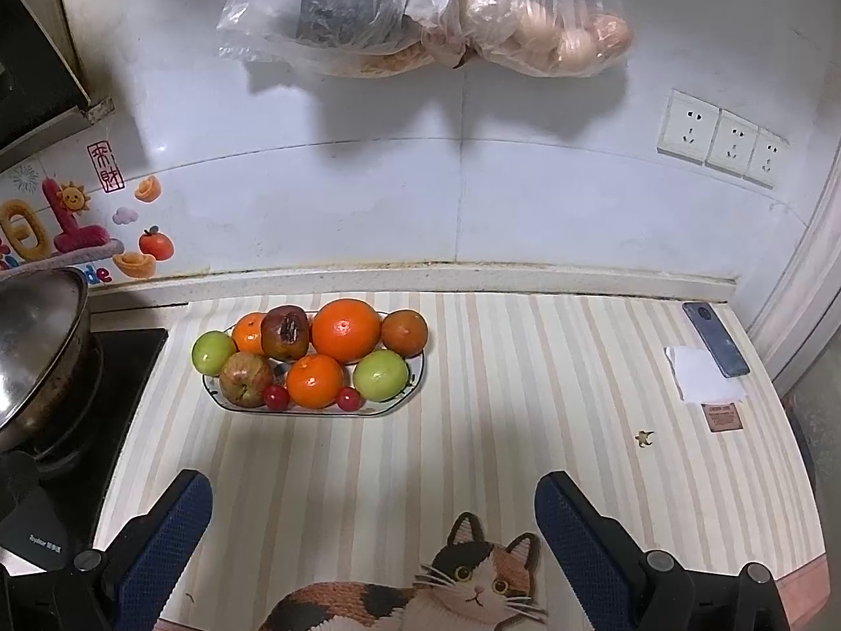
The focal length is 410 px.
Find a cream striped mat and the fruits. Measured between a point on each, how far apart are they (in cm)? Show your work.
Cream striped mat: pixel (506, 439), depth ≈ 42.8 cm
Fruits: pixel (313, 354), depth ≈ 47.0 cm
Gap across the image ≈ 23.8 cm
Depth gap = 47.0 − 42.8 = 4.2 cm
Straight-line distance = √(gap across the image² + depth gap²) = √(23.8² + 4.2²) = 24.2 cm
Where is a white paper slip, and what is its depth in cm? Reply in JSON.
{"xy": [697, 374], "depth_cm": 44.7}
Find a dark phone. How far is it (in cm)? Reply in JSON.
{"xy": [716, 339], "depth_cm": 47.9}
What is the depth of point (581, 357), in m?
0.490
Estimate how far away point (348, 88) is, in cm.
36.8
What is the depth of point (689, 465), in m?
0.373
